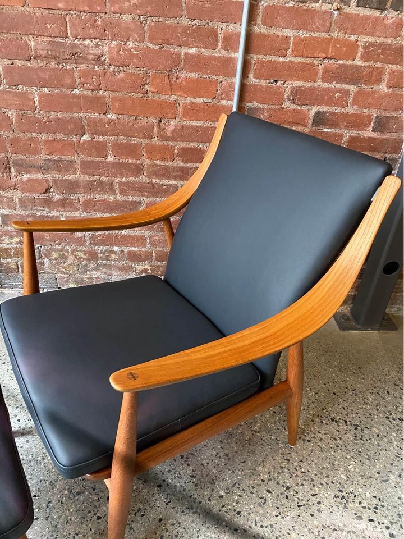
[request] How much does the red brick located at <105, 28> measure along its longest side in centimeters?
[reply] 20
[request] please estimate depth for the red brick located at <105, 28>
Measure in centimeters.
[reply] 156
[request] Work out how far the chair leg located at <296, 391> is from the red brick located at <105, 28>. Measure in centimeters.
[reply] 108
